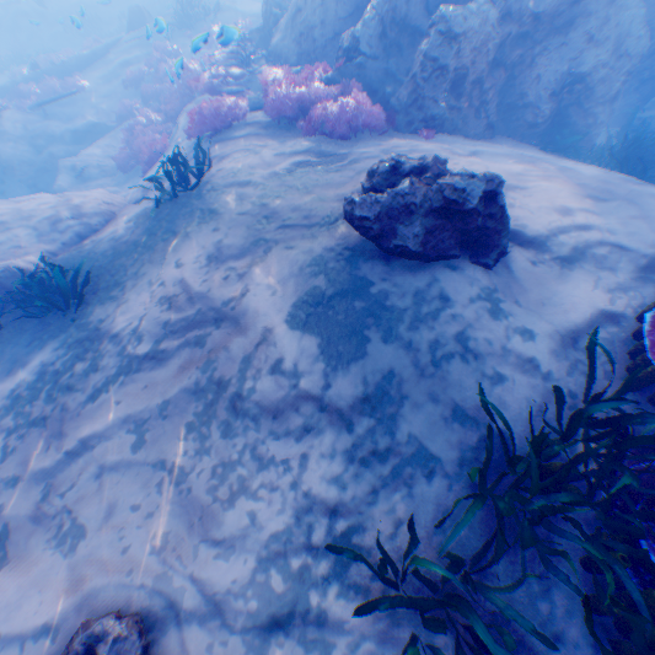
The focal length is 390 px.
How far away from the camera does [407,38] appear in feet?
30.7

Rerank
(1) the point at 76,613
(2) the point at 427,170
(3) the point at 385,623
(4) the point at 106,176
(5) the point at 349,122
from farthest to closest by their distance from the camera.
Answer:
1. (4) the point at 106,176
2. (5) the point at 349,122
3. (2) the point at 427,170
4. (1) the point at 76,613
5. (3) the point at 385,623

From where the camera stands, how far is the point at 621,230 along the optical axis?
226 inches

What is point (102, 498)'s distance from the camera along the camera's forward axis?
4451 millimetres

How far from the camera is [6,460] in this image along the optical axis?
500 cm

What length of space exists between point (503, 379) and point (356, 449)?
183cm

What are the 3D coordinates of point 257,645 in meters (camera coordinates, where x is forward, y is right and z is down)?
(3.64, -0.64, 2.87)

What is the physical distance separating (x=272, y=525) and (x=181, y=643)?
1.24 metres

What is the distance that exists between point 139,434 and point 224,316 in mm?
1737

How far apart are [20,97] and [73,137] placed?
476cm

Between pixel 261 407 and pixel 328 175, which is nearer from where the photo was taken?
pixel 261 407

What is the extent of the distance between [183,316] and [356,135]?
572 centimetres

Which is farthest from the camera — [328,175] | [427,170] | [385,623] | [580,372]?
[328,175]

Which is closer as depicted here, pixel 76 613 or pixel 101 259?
pixel 76 613

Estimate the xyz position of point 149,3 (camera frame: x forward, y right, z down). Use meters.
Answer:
(27.31, -12.97, -23.58)

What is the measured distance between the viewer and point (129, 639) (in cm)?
358

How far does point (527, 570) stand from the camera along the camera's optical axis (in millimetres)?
3837

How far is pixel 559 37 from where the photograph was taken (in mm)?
8912

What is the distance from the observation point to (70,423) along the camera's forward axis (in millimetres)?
5046

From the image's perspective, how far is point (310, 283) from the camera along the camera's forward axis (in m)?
5.00

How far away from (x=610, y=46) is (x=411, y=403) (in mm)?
10323

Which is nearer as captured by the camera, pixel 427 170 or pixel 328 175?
pixel 427 170

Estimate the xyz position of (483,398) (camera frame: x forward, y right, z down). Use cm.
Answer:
(348, 135, 61)
